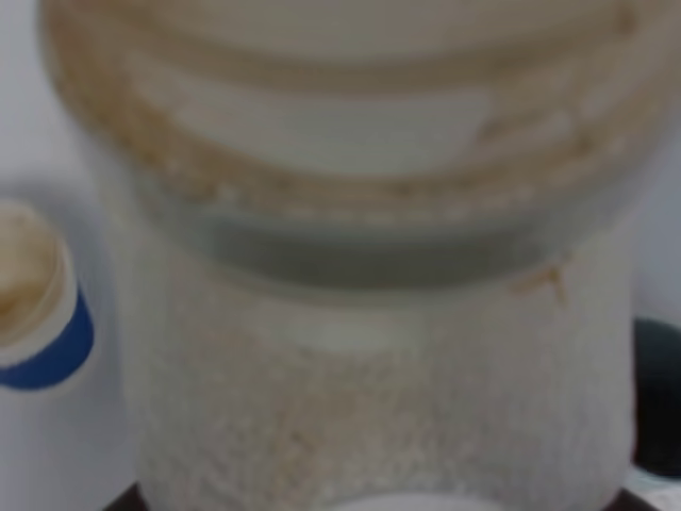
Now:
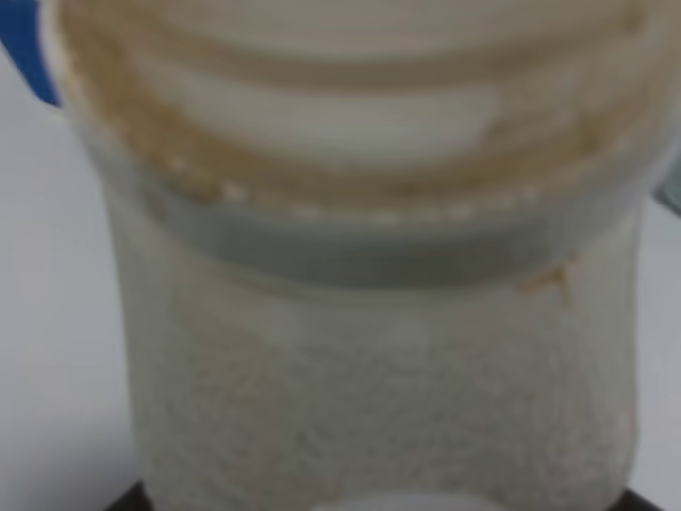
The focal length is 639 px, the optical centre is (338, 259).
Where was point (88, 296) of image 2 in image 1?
out of view
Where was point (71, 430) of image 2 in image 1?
out of view
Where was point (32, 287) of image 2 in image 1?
out of view
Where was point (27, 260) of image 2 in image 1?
out of view
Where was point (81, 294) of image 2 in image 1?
out of view
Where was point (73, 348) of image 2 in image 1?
out of view
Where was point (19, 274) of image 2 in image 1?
out of view
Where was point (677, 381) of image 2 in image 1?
out of view
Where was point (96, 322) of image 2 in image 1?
out of view
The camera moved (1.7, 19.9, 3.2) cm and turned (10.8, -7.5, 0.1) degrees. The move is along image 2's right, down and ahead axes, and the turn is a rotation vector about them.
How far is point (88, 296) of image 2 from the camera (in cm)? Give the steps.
Same point in image 1: out of view, so can't triangulate
Depth ≈ 23.6 cm
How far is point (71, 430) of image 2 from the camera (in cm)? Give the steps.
Same point in image 1: out of view, so can't triangulate
Depth ≈ 20.2 cm
